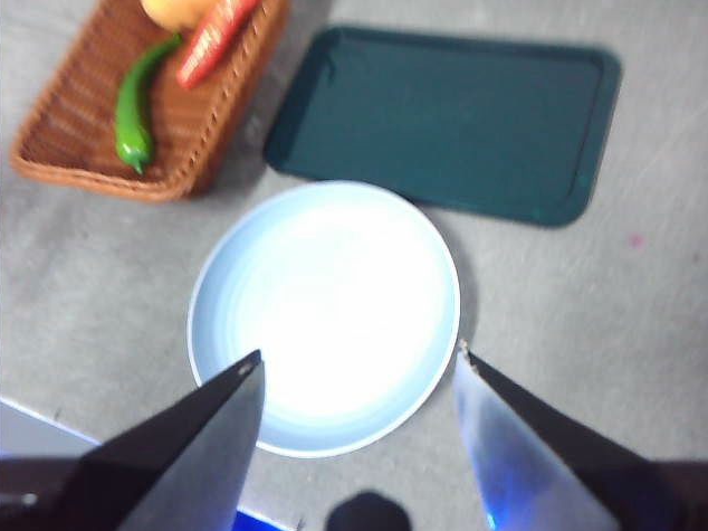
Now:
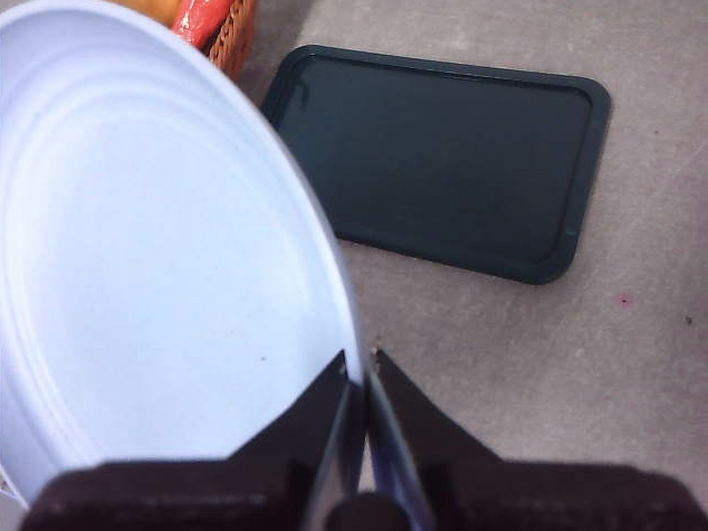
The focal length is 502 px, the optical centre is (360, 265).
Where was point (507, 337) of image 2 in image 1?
[525, 276]
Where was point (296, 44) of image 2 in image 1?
[326, 21]
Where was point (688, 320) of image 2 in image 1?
[696, 257]
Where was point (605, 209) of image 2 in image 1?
[617, 161]
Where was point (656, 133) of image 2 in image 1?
[663, 93]
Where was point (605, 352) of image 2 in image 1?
[617, 287]
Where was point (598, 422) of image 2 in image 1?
[610, 349]
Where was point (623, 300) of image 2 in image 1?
[634, 241]
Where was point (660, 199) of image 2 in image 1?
[668, 151]
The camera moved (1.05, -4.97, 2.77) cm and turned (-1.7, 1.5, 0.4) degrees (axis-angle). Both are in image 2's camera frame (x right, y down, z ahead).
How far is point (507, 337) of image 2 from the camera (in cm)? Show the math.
Match in image 1: (525, 276)
Lens distortion: small
With the camera's turn undone = (525, 276) rotated by (1.7, -1.5, -0.4) degrees = (511, 260)
Disparity in y = 260 - 337 = -77 px
Pixels from centre = 260 - 265 = -5 px
Depth = (focal length * move down - pixels from centre * move ahead) / disparity = (502 * (-4.97) - (-5) * 2.77) / (-77) = (-2494.94 - (-13.85)) / (-77) = -2481.09 / (-77) = 32.2 cm
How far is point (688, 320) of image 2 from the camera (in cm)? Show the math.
Match in image 1: (696, 257)
Lens distortion: small
With the camera's turn undone = (696, 257) rotated by (1.7, -1.5, -0.4) degrees = (677, 240)
Disparity in y = 240 - 320 = -80 px
Pixels from centre = 240 - 265 = -25 px
Depth = (focal length * move down - pixels from centre * move ahead) / disparity = (502 * (-4.97) - (-25) * 2.77) / (-80) = (-2494.94 - (-69.25)) / (-80) = -2425.69 / (-80) = 30.3 cm
